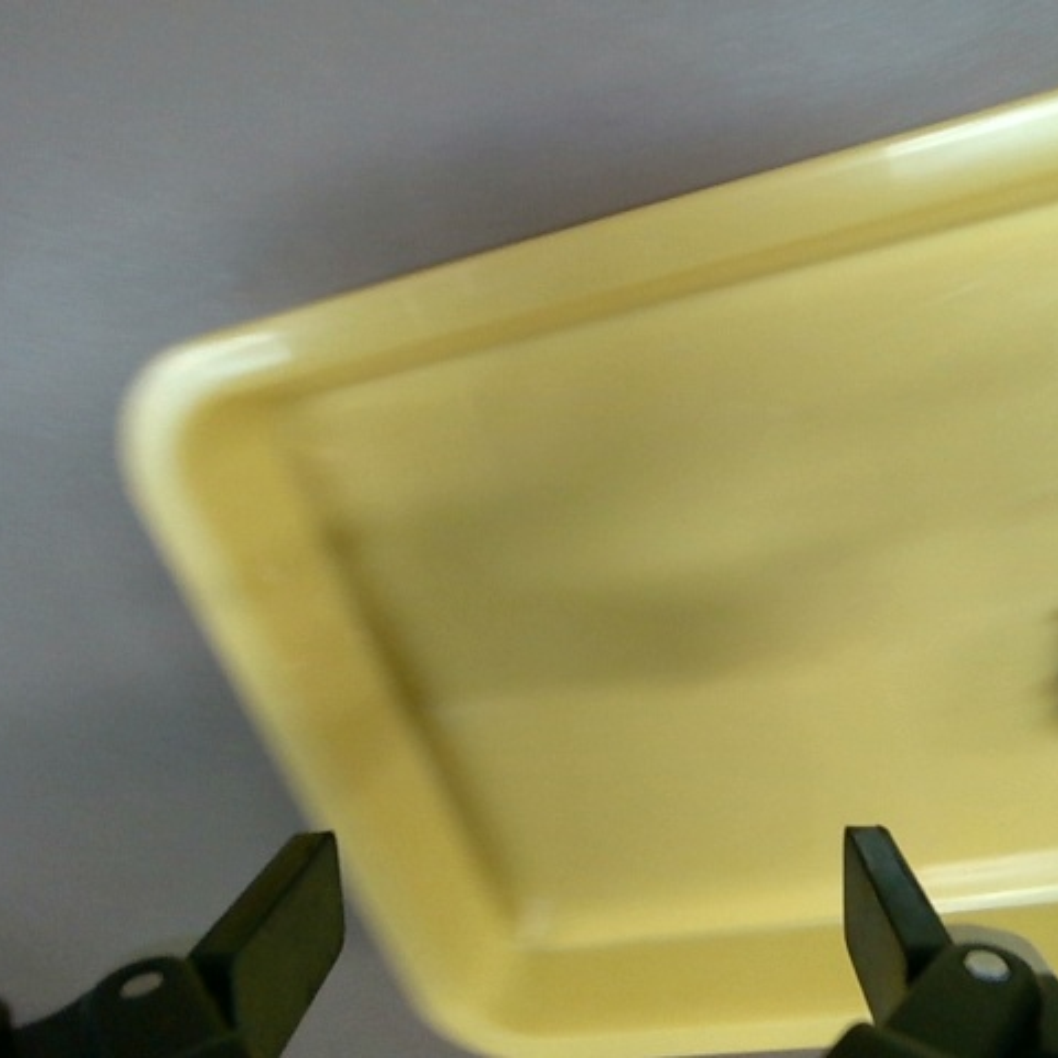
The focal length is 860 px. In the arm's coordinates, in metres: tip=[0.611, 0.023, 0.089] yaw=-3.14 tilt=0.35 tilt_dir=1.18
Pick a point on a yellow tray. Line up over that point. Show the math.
Yellow tray: pixel (646, 549)
Spot straight below the gripper: (651, 607)
Offset right in the picture: about -0.002 m
Offset up in the picture: about 0.019 m
Picture right, in the arm's axes = (cos(yaw), sin(yaw)) = (cos(-3.14), sin(-3.14)) = (-1.000, -0.002)
Picture up, in the arm's axes = (-sin(yaw), cos(yaw)) = (0.002, -1.000)
Move = offset right * picture right + offset up * picture up = -0.002 * (-1.000, -0.002) + 0.019 * (0.002, -1.000) = (0.002, -0.019) m
Goal = tip + move = (0.611, 0.023) + (0.002, -0.019) = (0.613, 0.004) m
Distance to move = sqrt(0.002^2 + (-0.019)^2) = 0.019 m
Lined up before moving (within 0.02 m)? 0.019 < 0.02, so yes
